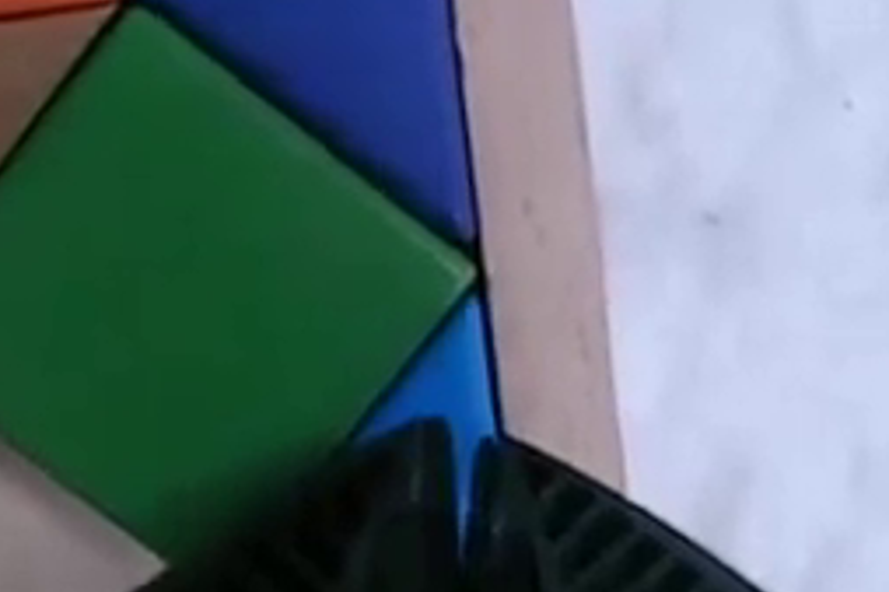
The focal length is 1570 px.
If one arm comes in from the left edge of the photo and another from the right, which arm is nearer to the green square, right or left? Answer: Left
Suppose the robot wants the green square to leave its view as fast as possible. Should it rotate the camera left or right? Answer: Right
